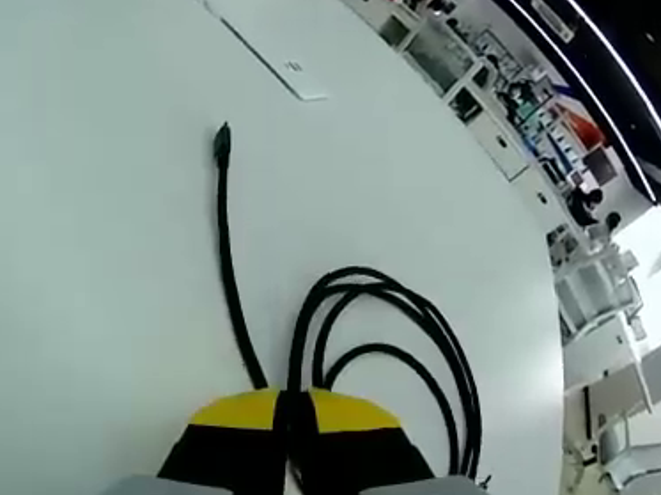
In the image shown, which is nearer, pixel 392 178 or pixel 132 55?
pixel 132 55

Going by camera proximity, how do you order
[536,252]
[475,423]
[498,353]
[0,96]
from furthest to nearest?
[536,252] > [498,353] > [475,423] > [0,96]

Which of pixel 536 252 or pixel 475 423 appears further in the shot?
pixel 536 252

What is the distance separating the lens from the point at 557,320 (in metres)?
0.51

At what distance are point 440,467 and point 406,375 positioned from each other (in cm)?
6.1

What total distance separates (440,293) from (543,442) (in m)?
0.20

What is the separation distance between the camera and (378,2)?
194.5cm

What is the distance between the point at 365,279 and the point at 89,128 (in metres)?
0.18

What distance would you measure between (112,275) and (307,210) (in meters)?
0.13

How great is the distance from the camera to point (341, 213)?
25.1 cm

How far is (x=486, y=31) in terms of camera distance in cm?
471.6

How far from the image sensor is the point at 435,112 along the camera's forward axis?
65.9 centimetres

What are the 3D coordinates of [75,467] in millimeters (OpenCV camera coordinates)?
(-75, 69, 80)

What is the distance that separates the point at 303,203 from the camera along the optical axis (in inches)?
9.03

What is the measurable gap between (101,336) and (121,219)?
2.06 inches

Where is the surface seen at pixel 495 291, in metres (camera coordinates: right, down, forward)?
(0.176, 0.048, 0.372)

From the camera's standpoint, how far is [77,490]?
0.08m

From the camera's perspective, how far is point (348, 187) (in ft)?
0.91

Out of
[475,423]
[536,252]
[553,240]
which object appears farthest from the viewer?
[553,240]

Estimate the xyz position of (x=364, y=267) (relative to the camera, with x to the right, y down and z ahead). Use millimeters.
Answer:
(20, 11, 220)

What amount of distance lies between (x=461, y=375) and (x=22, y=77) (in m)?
0.32

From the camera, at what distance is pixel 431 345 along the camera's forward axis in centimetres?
23.9

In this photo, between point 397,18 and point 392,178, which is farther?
point 397,18
